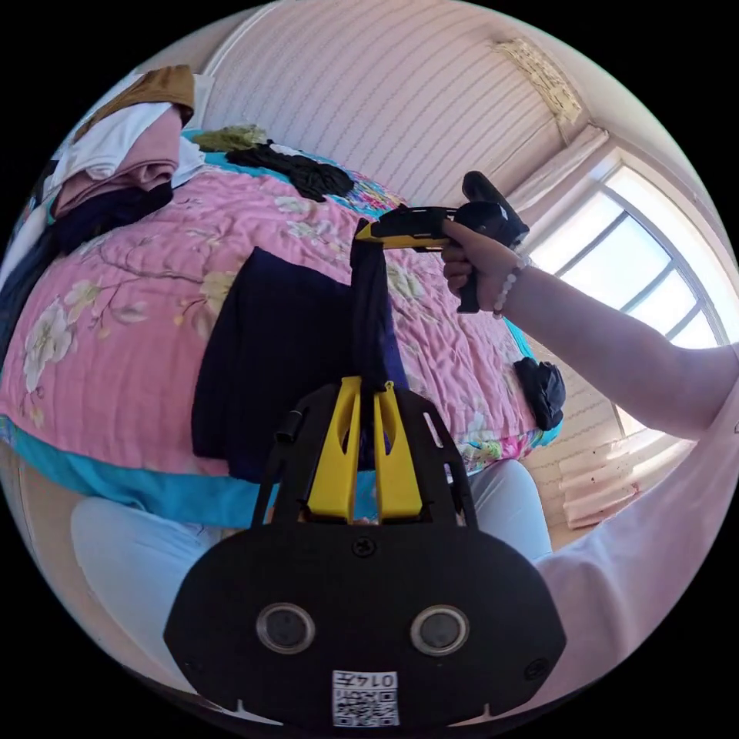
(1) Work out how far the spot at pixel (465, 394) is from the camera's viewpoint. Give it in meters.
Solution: 0.435 m.
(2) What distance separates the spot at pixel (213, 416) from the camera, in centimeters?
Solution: 18.3 cm.
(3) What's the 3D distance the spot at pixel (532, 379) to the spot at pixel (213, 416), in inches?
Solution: 33.4 in.
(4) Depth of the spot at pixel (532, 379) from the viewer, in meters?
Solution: 0.634 m.
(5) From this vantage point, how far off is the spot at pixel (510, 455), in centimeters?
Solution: 47.9 cm.
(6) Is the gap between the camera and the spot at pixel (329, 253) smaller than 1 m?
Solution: Yes.
